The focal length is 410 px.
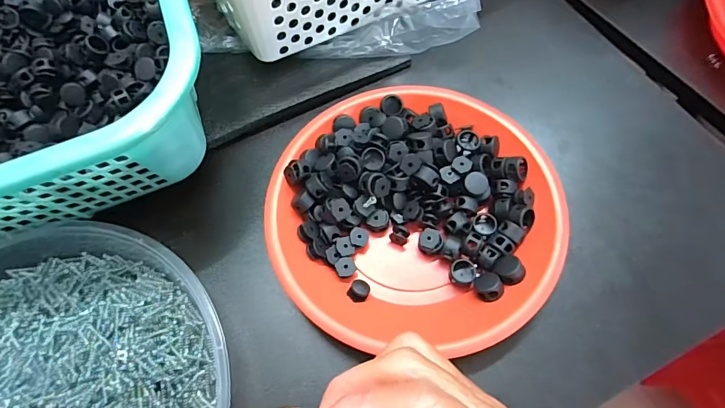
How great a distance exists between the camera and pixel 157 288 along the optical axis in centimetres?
27.6

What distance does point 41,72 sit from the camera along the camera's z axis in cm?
30.9

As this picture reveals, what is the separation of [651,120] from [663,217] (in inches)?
3.39

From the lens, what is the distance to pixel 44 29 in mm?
333

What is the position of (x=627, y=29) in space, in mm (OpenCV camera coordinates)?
(268, -176, 417)

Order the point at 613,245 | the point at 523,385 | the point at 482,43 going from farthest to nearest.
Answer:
the point at 482,43, the point at 613,245, the point at 523,385

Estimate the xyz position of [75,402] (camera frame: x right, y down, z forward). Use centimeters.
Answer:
(-16.1, 11.1, 23.1)

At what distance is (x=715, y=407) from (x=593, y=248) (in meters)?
0.764

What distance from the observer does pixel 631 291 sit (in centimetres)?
27.2

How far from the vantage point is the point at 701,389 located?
0.781 meters

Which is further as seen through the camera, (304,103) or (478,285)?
(304,103)

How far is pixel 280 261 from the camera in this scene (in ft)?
0.876

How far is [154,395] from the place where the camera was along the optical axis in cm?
24.7

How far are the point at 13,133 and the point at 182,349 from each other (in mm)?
207

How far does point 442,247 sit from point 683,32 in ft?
1.033

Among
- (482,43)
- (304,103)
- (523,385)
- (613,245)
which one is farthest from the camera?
(482,43)

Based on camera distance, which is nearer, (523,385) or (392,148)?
(523,385)

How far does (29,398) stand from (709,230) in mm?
437

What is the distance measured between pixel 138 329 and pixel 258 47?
222 millimetres

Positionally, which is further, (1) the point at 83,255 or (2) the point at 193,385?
(1) the point at 83,255

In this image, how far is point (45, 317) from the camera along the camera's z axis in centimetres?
25.5

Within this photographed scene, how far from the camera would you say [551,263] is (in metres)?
0.259

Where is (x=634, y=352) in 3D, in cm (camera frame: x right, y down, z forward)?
(16.8, 9.2, 25.6)
